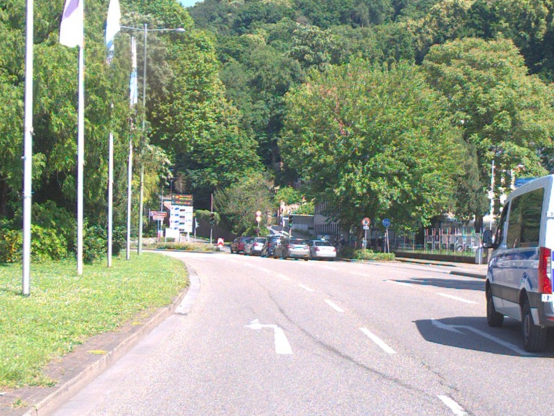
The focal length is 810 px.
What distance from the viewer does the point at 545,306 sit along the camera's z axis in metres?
10.1

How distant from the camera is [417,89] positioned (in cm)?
6462

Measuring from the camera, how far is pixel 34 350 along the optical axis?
30.3ft

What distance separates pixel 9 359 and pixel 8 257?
20577 millimetres

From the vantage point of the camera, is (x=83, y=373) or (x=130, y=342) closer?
(x=83, y=373)

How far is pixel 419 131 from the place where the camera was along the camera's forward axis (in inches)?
2360

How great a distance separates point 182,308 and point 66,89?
1192 centimetres

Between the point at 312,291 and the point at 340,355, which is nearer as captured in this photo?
the point at 340,355

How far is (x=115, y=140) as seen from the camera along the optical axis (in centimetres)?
3147

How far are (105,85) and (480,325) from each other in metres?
16.4

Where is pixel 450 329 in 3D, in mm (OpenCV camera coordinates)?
(2903, 1939, 13363)

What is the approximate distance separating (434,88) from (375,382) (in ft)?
230

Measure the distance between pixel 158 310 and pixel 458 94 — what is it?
6232cm

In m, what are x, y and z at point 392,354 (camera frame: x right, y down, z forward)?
(1.51, 1.82, 10.42)

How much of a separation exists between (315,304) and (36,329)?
27.1ft

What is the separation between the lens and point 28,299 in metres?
15.0

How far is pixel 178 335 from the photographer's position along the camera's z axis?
1255 centimetres

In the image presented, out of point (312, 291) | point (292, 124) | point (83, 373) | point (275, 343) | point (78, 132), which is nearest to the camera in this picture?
point (83, 373)

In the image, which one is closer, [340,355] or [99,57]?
[340,355]

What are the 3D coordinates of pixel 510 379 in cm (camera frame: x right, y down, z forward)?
(256, 178, 869)

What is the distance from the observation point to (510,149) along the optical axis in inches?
2835

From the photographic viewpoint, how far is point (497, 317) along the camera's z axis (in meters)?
13.7

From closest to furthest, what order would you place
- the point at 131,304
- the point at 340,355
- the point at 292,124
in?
the point at 340,355
the point at 131,304
the point at 292,124
